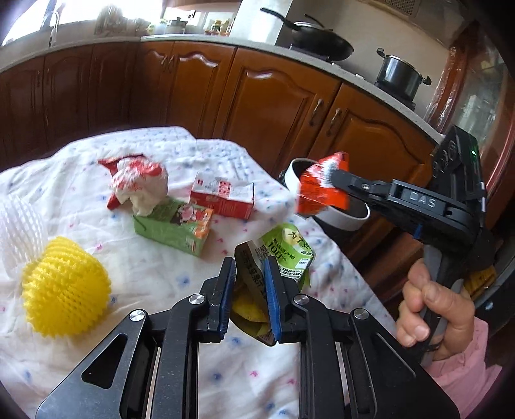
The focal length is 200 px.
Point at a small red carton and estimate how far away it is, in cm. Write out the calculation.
Pixel: (231, 198)
Endpoints: (191, 189), (253, 202)
Apparent span = sqrt((253 - 191)**2 + (202 - 189)**2) = 63 px
True span ~ 8.1 cm
Distance from the camera = focal length * true span / apparent span = 200 * 8.1 / 63 = 25.7 cm
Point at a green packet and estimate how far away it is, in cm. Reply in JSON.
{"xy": [283, 242], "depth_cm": 16.1}
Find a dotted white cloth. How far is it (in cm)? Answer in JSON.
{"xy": [245, 378], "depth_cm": 12.8}
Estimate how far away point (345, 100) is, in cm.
53.4
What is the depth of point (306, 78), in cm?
56.1
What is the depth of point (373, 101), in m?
0.481
